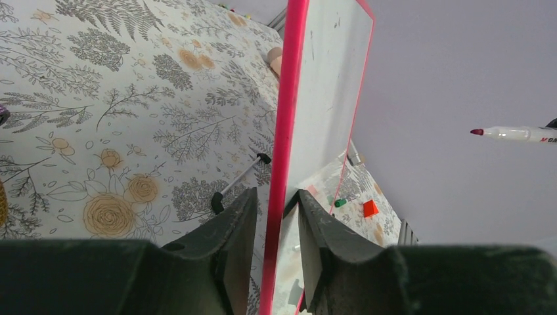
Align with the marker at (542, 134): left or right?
I'm going with right.

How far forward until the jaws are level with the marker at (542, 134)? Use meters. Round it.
0.04 m.

